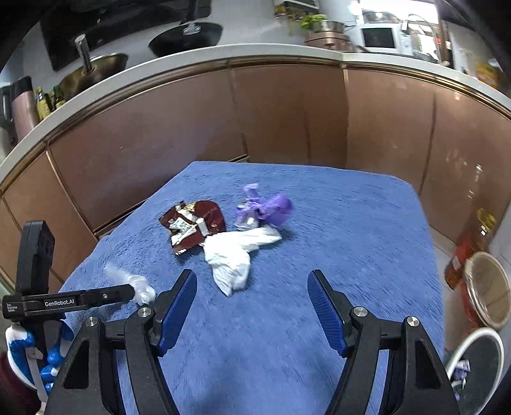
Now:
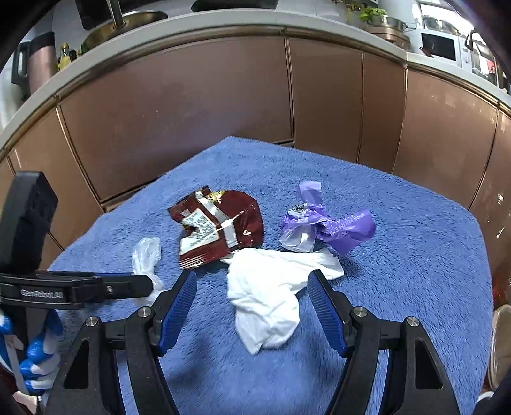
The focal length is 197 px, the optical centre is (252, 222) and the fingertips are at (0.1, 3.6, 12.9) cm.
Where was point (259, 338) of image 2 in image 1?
[228, 280]
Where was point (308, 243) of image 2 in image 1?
[254, 223]
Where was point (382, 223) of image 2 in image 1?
[311, 202]
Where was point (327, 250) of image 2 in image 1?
[268, 225]
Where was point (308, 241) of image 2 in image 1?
[254, 222]
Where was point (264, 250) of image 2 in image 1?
[226, 233]
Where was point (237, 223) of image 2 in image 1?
[206, 220]
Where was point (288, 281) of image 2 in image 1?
[241, 244]
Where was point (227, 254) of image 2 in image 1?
[203, 240]
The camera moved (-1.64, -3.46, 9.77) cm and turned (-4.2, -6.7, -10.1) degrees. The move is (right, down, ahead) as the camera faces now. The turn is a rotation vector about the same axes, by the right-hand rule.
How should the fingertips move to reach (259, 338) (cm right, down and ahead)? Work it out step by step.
Match in image 1: (228, 280)
Lens distortion: too large to triangulate
Depth by eye ≈ 12.1 cm
Right of the camera ≈ 0.5 cm
Down from the camera ≈ 8.2 cm
From the fingertips = (right, down, depth) - fingertips = (0.5, 8.2, 12.1) - (0.1, 3.6, 12.9) = (0.4, 4.6, -0.8) cm
Between the fingers? no
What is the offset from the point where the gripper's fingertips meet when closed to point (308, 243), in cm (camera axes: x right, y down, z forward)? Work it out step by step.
Match in image 1: (254, 223)
Lens distortion: small
Corrected for the turn = (254, 223) rotated by (4.2, 6.7, 10.1) degrees = (278, 211)
Shift in y = 211 - 243 = -32 px
Pixels from centre = 211 - 222 = -11 px
Depth = (focal length · move down - pixels from centre · move ahead) / shift = (197 · (-3.46) - (-11) · 9.77) / (-32) = (-681.62 - (-107.47)) / (-32) = -574.15 / (-32) = 17.9 cm
Right of the camera = (x - centre x) · depth / focal length = (308 - 252) · 17.9 / 197 = 5.1 cm
Down from the camera = (y - centre y) · depth / focal length = (243 - 222) · 17.9 / 197 = 1.9 cm
From the fingertips = (right, down, depth) - fingertips = (5.1, 1.9, 17.9) - (0.1, 3.6, 12.9) = (5.0, -1.7, 5.0) cm
Between the fingers? no
